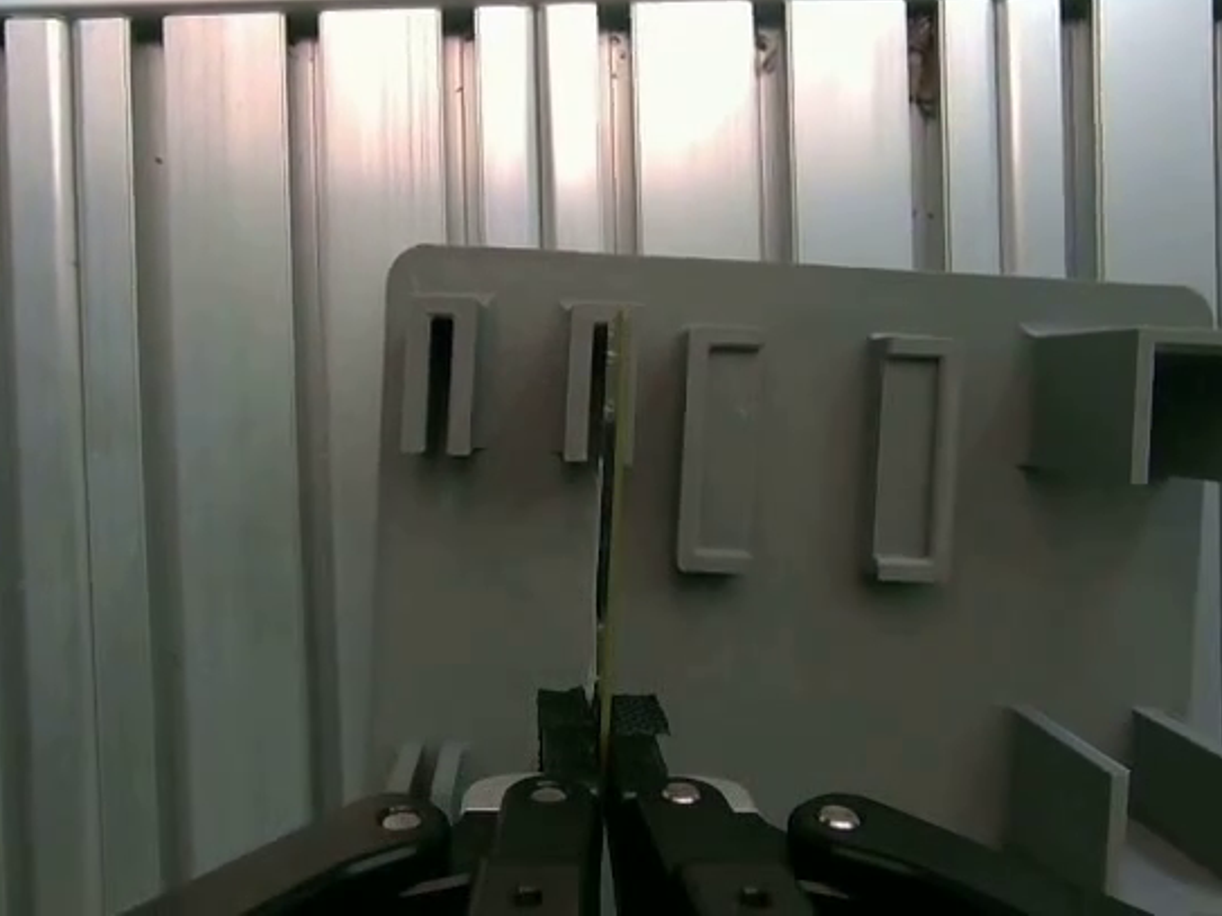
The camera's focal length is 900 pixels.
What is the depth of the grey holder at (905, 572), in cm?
22.6
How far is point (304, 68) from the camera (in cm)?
23.1
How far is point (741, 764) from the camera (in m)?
0.22
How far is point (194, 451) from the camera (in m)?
0.23
